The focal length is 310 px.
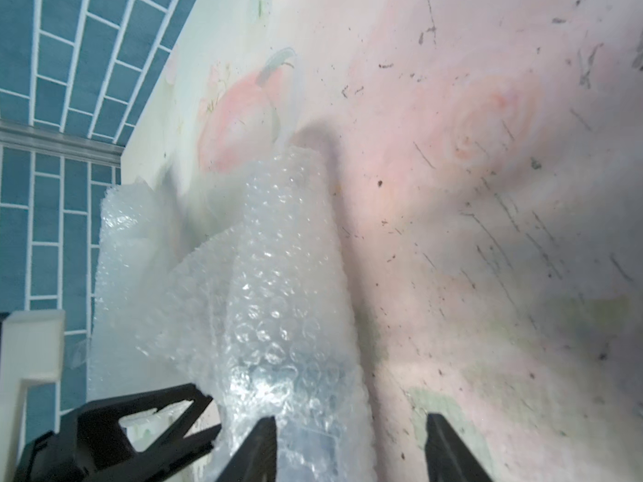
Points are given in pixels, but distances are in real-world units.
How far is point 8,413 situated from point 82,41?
1.695ft

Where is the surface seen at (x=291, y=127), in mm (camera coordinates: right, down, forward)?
(-21, -78, 236)

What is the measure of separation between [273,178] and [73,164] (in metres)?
0.705

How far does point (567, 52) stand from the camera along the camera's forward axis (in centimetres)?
10.9

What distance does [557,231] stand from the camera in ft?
0.353

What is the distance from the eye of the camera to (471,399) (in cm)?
12.6

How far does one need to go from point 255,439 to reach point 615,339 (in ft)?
0.377

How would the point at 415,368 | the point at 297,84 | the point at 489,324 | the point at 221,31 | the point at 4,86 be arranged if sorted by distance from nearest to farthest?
1. the point at 489,324
2. the point at 415,368
3. the point at 297,84
4. the point at 221,31
5. the point at 4,86

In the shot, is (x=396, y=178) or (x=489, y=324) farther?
(x=396, y=178)

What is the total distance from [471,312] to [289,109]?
18.6 cm

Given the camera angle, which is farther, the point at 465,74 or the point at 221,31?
the point at 221,31

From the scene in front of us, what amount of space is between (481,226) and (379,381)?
90 mm

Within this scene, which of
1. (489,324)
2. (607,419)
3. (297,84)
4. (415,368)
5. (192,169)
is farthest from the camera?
(192,169)

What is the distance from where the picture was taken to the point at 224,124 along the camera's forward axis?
32.4 cm

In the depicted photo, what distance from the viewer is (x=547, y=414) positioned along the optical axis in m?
0.105

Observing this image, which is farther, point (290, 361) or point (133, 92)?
point (133, 92)

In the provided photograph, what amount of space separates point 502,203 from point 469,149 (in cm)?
2.7

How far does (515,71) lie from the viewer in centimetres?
12.2

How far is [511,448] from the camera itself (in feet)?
0.370

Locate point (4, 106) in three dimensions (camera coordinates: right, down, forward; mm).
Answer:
(-542, -215, 582)

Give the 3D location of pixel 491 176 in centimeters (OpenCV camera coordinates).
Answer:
(7.1, -2.5, 12.6)

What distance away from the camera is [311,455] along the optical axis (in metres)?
0.128

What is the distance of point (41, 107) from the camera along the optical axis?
59.1cm
